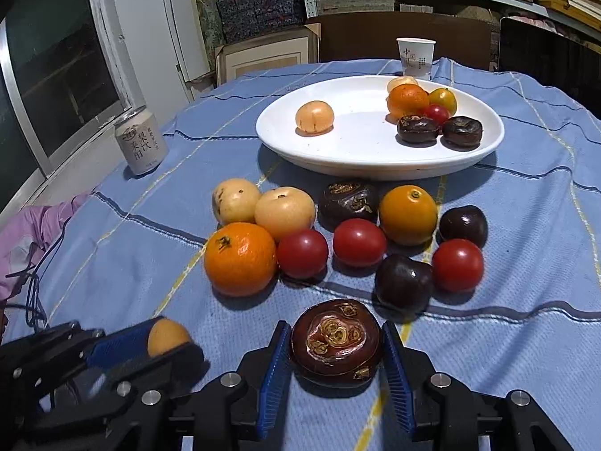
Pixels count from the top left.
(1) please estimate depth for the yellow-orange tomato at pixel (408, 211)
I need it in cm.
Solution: 15.2 cm
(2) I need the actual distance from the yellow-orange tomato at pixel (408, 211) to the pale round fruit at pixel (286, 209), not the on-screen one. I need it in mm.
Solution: 72 mm
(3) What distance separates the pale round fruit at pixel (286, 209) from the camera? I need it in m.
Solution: 0.164 m
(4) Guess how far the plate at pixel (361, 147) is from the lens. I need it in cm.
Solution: 24.4 cm
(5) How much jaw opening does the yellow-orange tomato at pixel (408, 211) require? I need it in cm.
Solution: 3.5 cm
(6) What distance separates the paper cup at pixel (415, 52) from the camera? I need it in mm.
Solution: 372 mm
